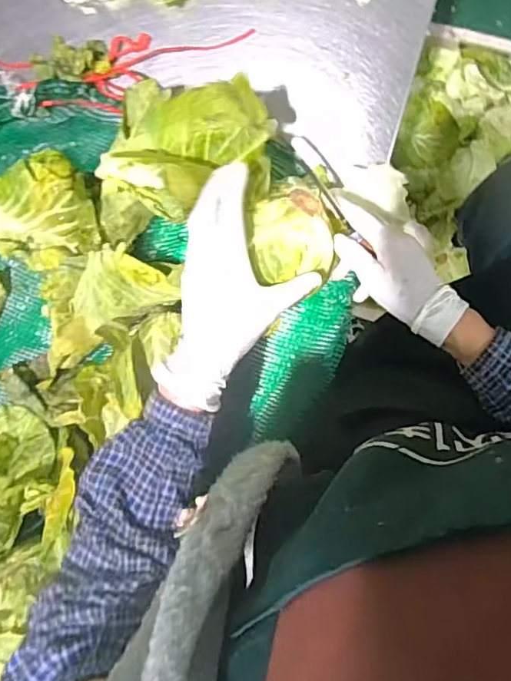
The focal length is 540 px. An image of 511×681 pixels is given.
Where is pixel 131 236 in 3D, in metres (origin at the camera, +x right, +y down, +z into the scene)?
(-0.127, -0.110, 0.566)

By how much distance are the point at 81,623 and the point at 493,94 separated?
1.163 metres

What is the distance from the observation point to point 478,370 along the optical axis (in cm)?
42.6

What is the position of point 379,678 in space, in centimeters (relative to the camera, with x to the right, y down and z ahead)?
(4.6, 12.1, 21.2)

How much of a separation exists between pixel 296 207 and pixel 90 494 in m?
0.276

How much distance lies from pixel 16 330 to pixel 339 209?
1.270 ft

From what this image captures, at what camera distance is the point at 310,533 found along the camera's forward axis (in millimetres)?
271

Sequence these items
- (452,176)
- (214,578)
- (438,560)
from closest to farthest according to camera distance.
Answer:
(438,560), (214,578), (452,176)

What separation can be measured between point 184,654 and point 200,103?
383mm

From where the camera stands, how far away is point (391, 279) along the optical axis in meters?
0.442

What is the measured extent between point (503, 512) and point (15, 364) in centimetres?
54.0

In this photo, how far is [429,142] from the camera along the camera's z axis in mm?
1008

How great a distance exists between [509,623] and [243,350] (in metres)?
0.279

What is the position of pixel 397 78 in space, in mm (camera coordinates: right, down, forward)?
(153, -282, 533)

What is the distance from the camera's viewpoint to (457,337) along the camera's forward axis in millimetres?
424

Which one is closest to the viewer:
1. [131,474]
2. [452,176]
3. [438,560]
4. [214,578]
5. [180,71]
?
[438,560]

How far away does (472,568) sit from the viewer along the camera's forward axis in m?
0.226

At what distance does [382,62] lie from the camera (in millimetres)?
530

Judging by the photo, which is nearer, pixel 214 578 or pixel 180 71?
pixel 214 578

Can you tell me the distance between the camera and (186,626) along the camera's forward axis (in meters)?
0.254

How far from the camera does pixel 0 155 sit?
0.586 m

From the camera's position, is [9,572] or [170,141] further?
[9,572]

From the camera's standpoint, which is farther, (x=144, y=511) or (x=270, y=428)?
(x=270, y=428)
